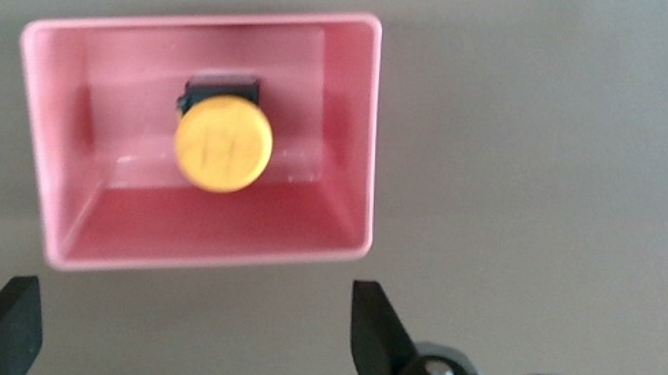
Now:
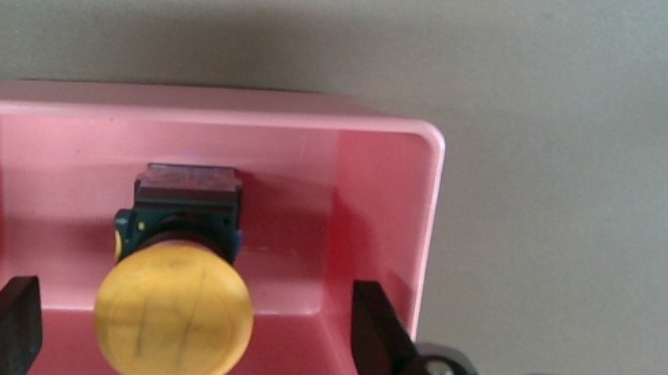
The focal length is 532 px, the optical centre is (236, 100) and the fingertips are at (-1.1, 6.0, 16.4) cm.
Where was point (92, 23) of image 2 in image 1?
out of view
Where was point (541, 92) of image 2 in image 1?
[468, 6]
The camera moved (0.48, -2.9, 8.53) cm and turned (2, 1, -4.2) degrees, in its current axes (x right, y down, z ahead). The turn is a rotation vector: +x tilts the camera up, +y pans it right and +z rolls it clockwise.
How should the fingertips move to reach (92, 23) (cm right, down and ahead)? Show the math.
In image 1: out of view, so can't triangulate
Estimated depth ≈ 19.0 cm
Right of the camera = (x − centre x) × depth / focal length = (92 − 236) × 19.0 / 532 = -5.1 cm
Down from the camera = (y − centre y) × depth / focal length = (23 − 100) × 19.0 / 532 = -2.8 cm
From the fingertips = (right, down, depth) − fingertips = (-5.1, -2.8, 19.0) − (-1.1, 6.0, 16.4) = (-4.0, -8.8, 2.6) cm
Would closing now pinch that exact spot? no
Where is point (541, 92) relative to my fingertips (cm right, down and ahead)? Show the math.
In image 1: (468, 6)
Lens distortion: small
With the camera's turn undone = (468, 6) rotated by (-2, -1, 4.2) degrees = (461, 42)
Disparity in x = 461 − 541 = -80 px
Pixels from centre = 461 − 236 = 225 px
Depth = (focal length × move right − pixels from centre × move ahead) / disparity = (532 × 0.48 − 225 × 8.53) / (-80) = (255.36 − 1919.25) / (-80) = -1663.89 / (-80) = 20.8 cm
Right of the camera ≈ 12.1 cm
Down from the camera ≈ -0.3 cm
From the fingertips = (right, down, depth) − fingertips = (12.1, -0.3, 20.8) − (-1.1, 6.0, 16.4) = (13.2, -6.3, 4.4) cm
Would closing now pinch that exact spot? no
